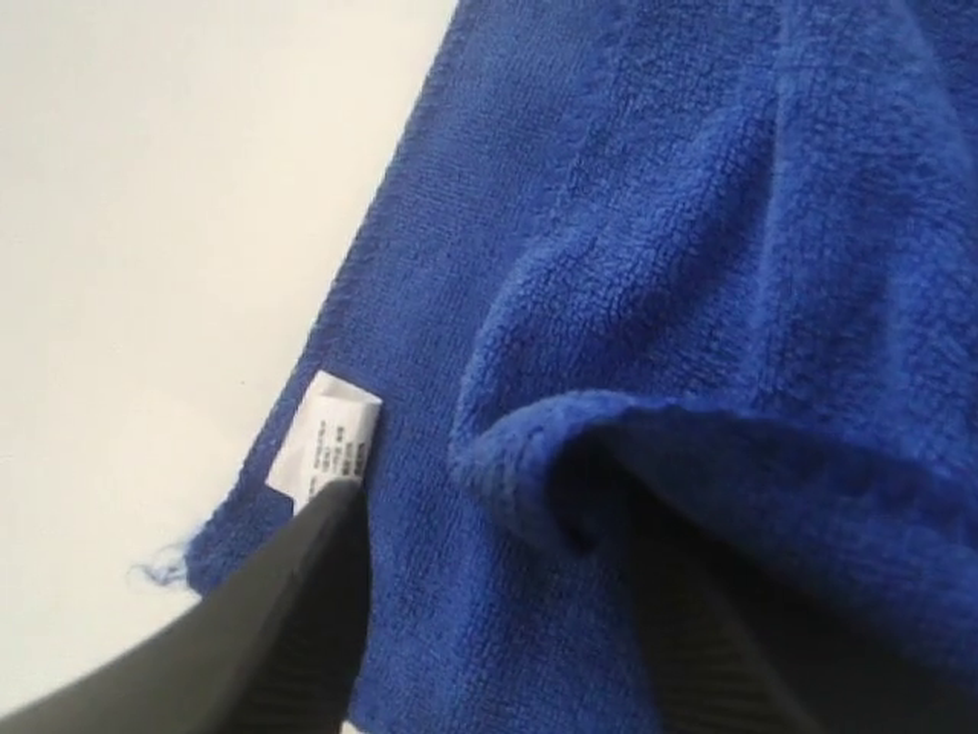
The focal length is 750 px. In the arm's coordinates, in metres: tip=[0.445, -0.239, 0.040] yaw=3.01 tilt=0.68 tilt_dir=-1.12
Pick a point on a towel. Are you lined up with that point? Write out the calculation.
Towel: pixel (686, 230)
Where the gripper would land if it went straight down: (507, 532)
Error right in the picture ≈ 0.032 m
Error up in the picture ≈ 0.047 m
Picture right, in the arm's axes = (cos(yaw), sin(yaw)) = (cos(3.01), sin(3.01)) = (-0.991, 0.131)
Picture up, in the arm's axes = (-sin(yaw), cos(yaw)) = (-0.131, -0.991)
Move = error right × picture right + error up × picture up = 0.032 × (-0.991, 0.131) + 0.047 × (-0.131, -0.991) = (-0.038, -0.042) m
Goal = tip + move = (0.445, -0.239) + (-0.038, -0.042) = (0.407, -0.281) m
Length of the move = √((-0.038)² + (-0.042)²) = 0.057 m
Lined up (within 0.02 m)? 0.057 ≥ 0.02, so no
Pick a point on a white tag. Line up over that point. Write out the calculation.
White tag: pixel (341, 442)
Where the gripper would land if it went straight down: (507, 532)
Error right in the picture ≈ -0.036 m
Error up in the picture ≈ 0.015 m
Picture right, in the arm's axes = (cos(yaw), sin(yaw)) = (cos(3.01), sin(3.01)) = (-0.991, 0.131)
Picture up, in the arm's axes = (-sin(yaw), cos(yaw)) = (-0.131, -0.991)
Move = error right × picture right + error up × picture up = -0.036 × (-0.991, 0.131) + 0.015 × (-0.131, -0.991) = (0.034, -0.020) m
Goal = tip + move = (0.445, -0.239) + (0.034, -0.020) = (0.479, -0.259) m
Length of the move = √(0.034² + (-0.020)²) = 0.039 m
Lined up before the move (within 0.02 m)? 0.039 ≥ 0.02, so no
